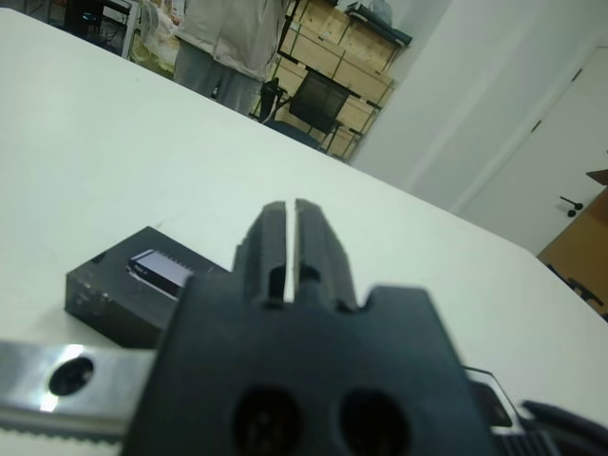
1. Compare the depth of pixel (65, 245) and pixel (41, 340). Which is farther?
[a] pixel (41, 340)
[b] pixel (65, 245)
[b]
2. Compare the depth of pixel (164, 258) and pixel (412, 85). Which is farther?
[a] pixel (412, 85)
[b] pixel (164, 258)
[a]
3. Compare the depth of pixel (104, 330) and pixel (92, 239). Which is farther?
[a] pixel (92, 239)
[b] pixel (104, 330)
[a]
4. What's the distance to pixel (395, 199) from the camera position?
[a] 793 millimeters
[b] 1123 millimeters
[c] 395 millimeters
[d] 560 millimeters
[d]
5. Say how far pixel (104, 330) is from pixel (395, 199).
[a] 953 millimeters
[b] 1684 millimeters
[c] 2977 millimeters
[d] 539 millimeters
[d]
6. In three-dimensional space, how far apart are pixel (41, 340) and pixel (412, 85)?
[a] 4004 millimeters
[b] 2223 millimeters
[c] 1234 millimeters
[b]
